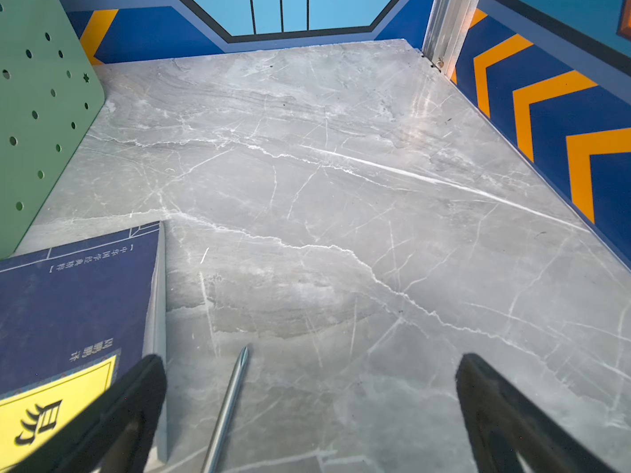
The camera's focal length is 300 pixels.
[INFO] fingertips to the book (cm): 17
